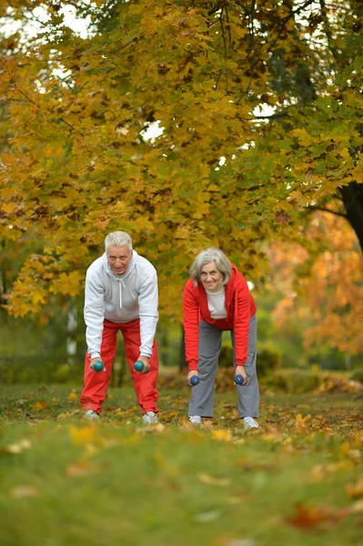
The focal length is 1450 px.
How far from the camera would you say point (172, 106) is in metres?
15.2

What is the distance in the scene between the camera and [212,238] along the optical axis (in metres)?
17.5

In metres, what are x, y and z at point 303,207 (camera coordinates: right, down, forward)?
(1.25, -0.67, 14.91)

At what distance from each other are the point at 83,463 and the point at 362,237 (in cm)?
1764

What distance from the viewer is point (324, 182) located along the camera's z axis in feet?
47.6

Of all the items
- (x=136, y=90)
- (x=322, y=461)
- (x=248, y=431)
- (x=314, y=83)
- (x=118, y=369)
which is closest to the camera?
(x=322, y=461)

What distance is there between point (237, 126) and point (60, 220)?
240 centimetres

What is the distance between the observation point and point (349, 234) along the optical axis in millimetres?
40781

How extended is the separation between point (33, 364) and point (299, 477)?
29719mm

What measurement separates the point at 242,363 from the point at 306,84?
842cm

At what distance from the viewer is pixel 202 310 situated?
41.9 feet

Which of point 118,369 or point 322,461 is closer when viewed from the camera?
point 322,461

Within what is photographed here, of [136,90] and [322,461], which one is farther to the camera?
[136,90]

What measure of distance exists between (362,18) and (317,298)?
32.7 meters

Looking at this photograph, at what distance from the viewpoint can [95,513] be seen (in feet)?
16.9

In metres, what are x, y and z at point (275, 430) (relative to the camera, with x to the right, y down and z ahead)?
(0.64, 1.07, 9.86)

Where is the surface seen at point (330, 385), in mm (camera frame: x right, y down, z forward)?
(3575, 2692, 34812)

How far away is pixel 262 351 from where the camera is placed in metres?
38.7

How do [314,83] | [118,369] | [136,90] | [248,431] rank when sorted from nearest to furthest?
[248,431]
[136,90]
[314,83]
[118,369]

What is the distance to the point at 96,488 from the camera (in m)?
5.57

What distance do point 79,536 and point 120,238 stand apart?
7106 mm

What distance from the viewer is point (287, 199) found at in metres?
14.8

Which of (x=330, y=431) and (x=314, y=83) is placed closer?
(x=330, y=431)
